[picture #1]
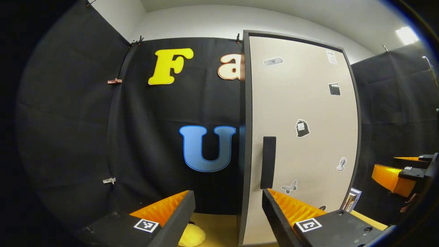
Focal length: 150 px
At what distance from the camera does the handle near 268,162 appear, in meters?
About 0.317 m

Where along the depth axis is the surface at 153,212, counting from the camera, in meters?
About 0.089 m

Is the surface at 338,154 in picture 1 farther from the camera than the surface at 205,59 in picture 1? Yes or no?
No

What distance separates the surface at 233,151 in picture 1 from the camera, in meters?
About 0.793 m

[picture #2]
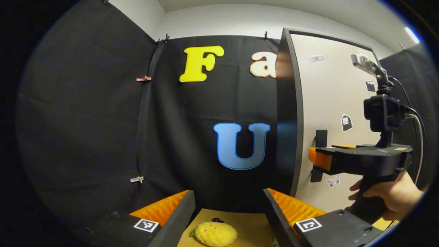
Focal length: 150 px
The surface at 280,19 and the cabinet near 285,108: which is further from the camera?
The surface at 280,19

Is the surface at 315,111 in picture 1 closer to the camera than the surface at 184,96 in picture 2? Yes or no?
Yes

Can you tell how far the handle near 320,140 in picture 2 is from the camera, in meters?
About 0.282 m

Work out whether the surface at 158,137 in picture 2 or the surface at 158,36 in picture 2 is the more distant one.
The surface at 158,36 in picture 2

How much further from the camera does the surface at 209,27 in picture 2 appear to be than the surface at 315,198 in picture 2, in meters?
About 0.689 m

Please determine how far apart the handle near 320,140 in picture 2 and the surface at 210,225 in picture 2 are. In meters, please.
About 0.599 m

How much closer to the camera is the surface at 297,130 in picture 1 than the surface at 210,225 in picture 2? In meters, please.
0.169 m

